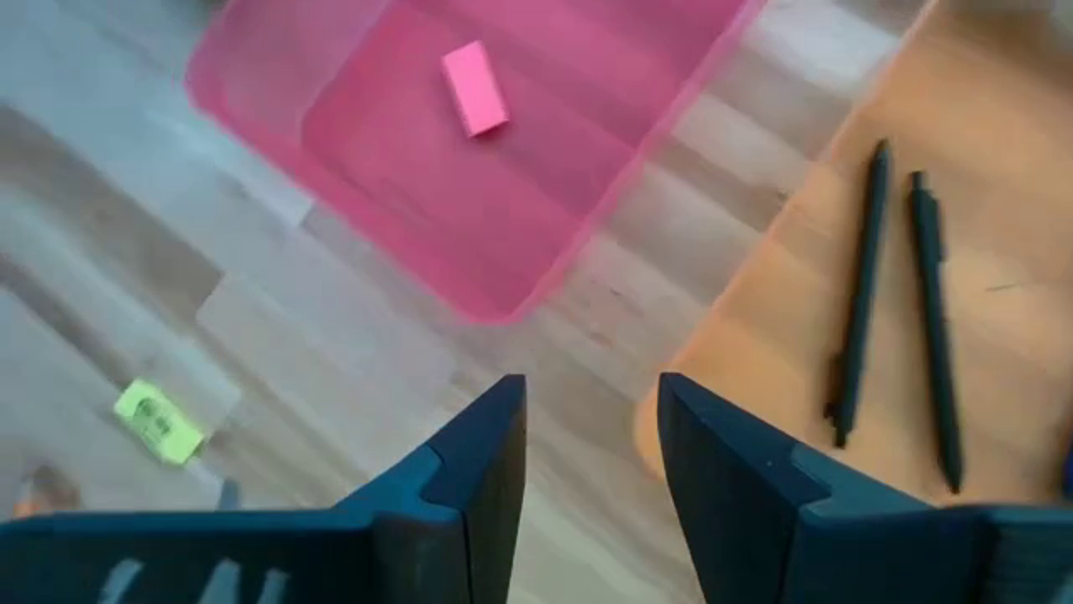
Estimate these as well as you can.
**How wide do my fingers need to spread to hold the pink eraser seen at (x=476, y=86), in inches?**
0.9 inches

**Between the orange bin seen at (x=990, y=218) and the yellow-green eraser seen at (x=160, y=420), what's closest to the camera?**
the orange bin

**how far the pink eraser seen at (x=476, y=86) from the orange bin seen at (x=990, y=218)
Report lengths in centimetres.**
25.7 centimetres

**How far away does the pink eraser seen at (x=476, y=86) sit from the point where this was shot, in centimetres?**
28.3 centimetres

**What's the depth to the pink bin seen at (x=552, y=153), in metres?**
0.284 metres

